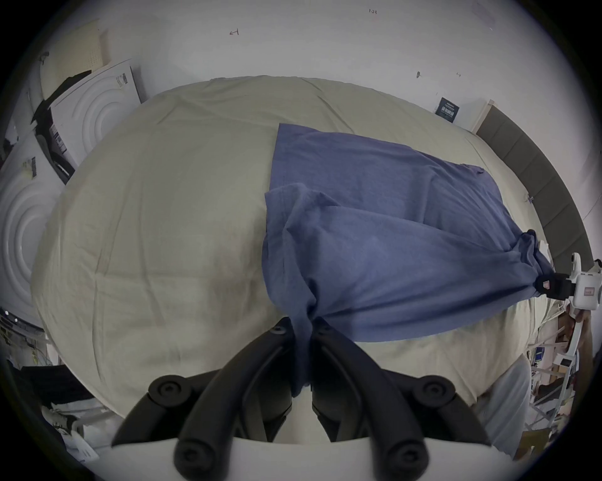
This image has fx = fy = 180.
How far from the spot at (412, 218) is the spot at (226, 153)? Report lengths in cm. Answer in JSON. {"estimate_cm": 27.5}
What is the true 3D distance from the spot at (175, 152) to the spot at (169, 211)? Report lengths in cm. Answer in JSON. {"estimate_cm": 13.8}
How much extra distance from the camera does the spot at (226, 153) have compared with the spot at (255, 278)? Report lengths in cm. Answer in JSON. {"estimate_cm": 7.7}
how far apart the spot at (349, 245) and the spot at (255, 278)
Report lengths in cm. Answer in JSON. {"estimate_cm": 9.0}
Which has the larger depth value, the spot at (197, 348) or the spot at (412, 218)? Answer in JSON. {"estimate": "spot at (412, 218)"}
In terms of distance to the camera, which is greater: the spot at (169, 211) or the spot at (175, 152)? Answer in JSON. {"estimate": "spot at (175, 152)"}
Checking: how far is the spot at (349, 245) from my camera right now? Report lengths in cm. Answer in JSON. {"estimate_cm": 15.8}
